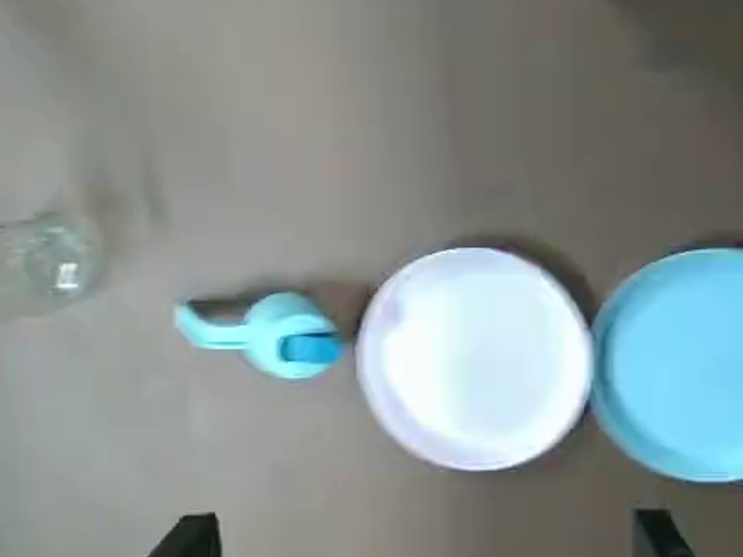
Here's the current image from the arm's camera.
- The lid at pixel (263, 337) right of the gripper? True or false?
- false
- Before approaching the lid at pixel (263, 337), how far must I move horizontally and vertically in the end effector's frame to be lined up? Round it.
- Move 15 cm to the left and 4 cm down.
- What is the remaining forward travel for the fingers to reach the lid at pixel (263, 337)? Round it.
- Roughly 38 cm ahead of the tips.
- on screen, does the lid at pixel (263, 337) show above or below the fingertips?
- In the picture, the lid at pixel (263, 337) is above the fingertips.
